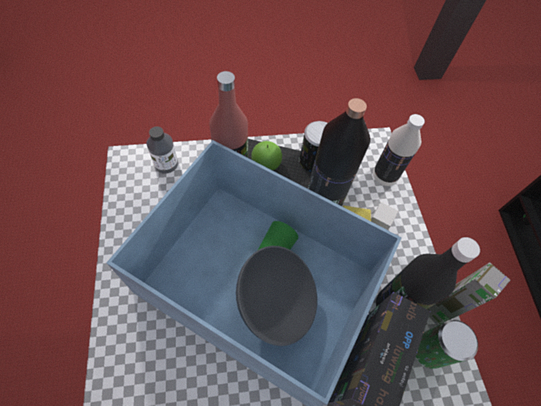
How much further from the camera does the block at (384, 216) appear to be than the can at (447, 344)?
Around 21.5 cm.
How much further from the camera does the point at (176, 233) appear to be than the bottle at (431, 275)?
Around 21.9 cm.
How much further from the camera does the point at (161, 260) appear to be than the box at (382, 355)?
Around 26.7 cm.
How much further from the camera does the point at (28, 245) appear to be than the point at (145, 298)?
Around 85.4 cm.
How much further from the camera does the point at (268, 155) appear to be than the point at (116, 268)?
Around 26.0 cm.
